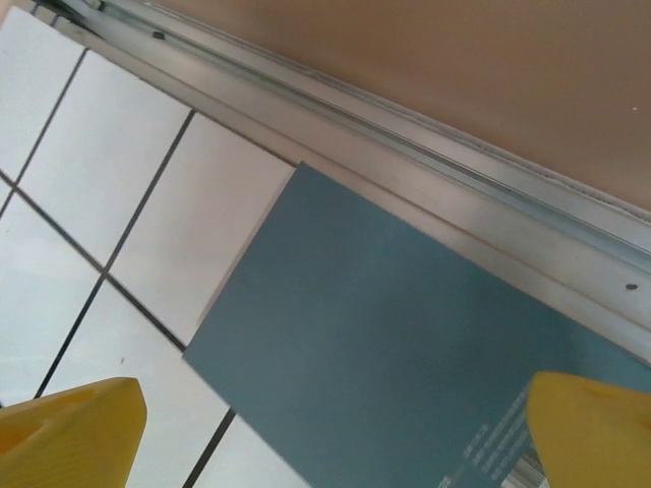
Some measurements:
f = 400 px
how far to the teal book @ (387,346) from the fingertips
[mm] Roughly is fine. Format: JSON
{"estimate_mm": 49}
